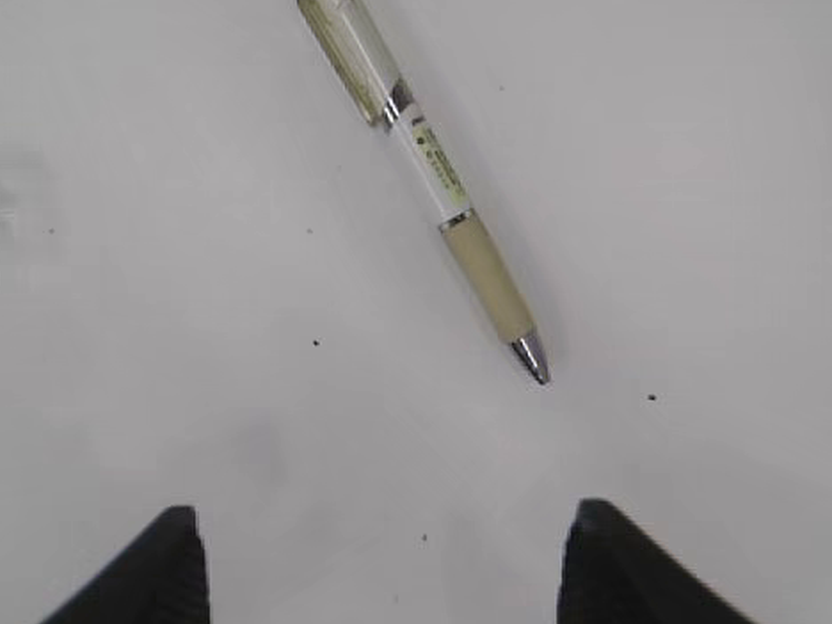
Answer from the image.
Input: Distance of the beige grip from the gripper fingertips (m)? Reply in plain English.
Output: Distance from the claw tips to the beige grip is estimated at 0.137 m.
Input: How far does the hand have to reach forward to get level with the pen at (338, 18) (m)? Reply in plain English.
Output: The pen at (338, 18) lies ahead of the gripper tips, along the gripper axis, by 0.153 m.
Input: sideways and vertical correction to aim the gripper at the pen at (338, 18) (m)? Reply in plain English.
Output: In the plane at right angles to the fingers, the tool must move to align with the pen at (338, 18) by 0.008 m to the left and 0.056 m up.
